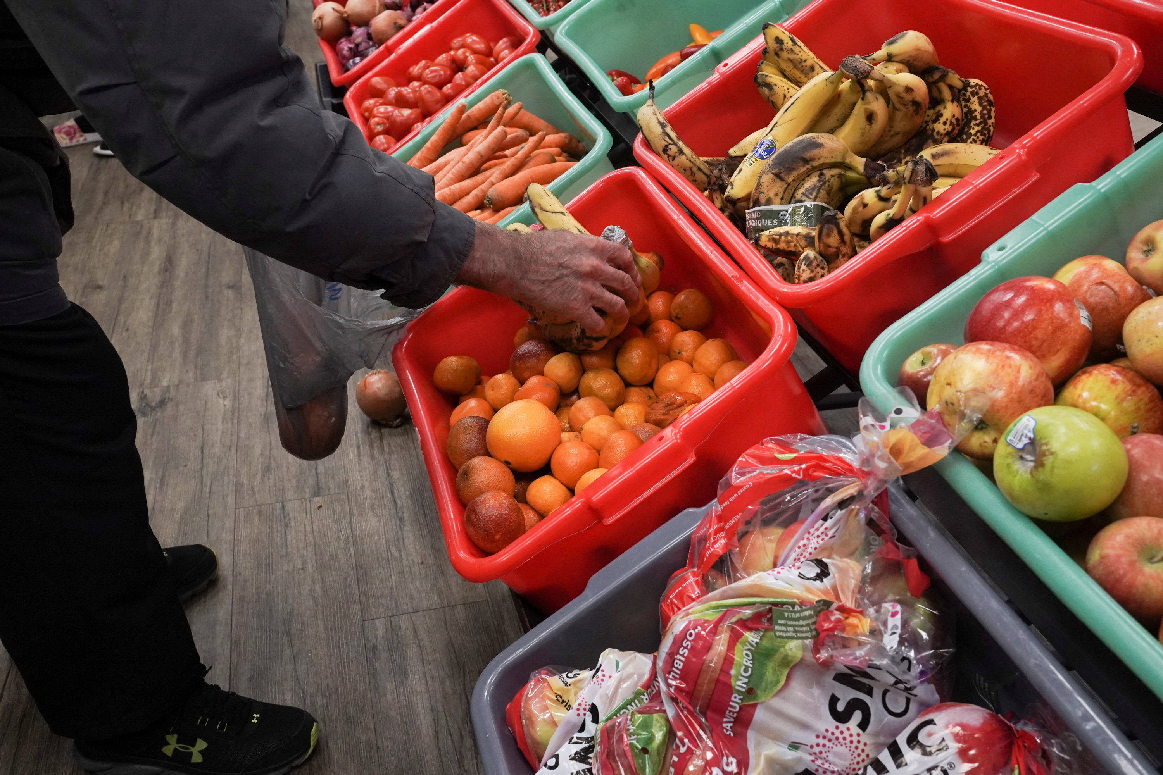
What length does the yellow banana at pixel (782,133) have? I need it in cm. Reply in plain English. Looks like 19.6 cm.
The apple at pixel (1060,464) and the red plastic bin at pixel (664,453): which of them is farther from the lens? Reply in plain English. That's the red plastic bin.
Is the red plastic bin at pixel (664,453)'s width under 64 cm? Yes
